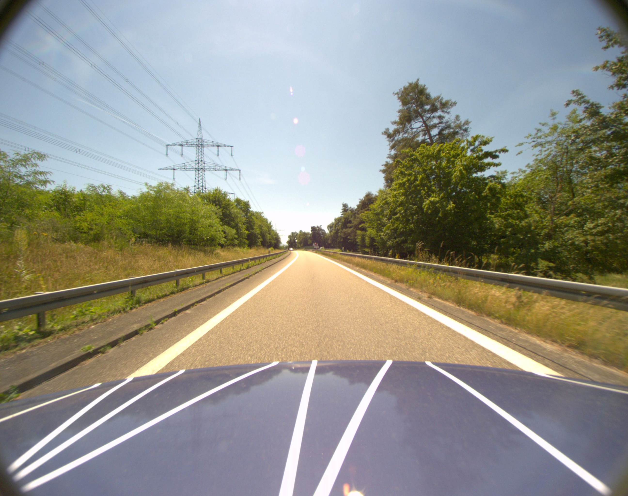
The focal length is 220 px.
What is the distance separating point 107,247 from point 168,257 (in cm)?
335

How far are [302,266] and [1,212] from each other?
16451 mm

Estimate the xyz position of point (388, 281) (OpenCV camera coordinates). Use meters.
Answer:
(3.13, 1.32, 9.47)

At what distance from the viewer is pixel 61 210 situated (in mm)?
13921

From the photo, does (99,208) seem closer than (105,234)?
No

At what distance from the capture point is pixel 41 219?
10.8 m

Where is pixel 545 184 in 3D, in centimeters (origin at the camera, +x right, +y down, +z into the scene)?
(1462, -418, 1397)

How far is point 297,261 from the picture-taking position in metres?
24.5

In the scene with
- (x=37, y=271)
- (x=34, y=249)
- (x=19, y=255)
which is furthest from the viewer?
(x=34, y=249)

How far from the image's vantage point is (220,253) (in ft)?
70.6

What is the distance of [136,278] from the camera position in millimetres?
8431

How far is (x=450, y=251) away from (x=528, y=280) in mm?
3826

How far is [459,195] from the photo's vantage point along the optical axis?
1101cm

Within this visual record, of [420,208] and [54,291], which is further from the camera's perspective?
[420,208]

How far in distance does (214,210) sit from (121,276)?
766 inches

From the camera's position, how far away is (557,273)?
8324 mm

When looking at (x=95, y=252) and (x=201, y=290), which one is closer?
(x=201, y=290)

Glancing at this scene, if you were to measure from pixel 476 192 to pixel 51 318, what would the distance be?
15389 millimetres

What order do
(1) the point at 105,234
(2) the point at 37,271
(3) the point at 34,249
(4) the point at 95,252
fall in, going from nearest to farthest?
(2) the point at 37,271 < (3) the point at 34,249 < (4) the point at 95,252 < (1) the point at 105,234

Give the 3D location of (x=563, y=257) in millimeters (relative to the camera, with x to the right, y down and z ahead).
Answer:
(9172, 268, 8140)

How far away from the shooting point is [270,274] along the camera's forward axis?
14.0 m

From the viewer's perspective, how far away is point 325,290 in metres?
8.46

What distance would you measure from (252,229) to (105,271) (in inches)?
1588
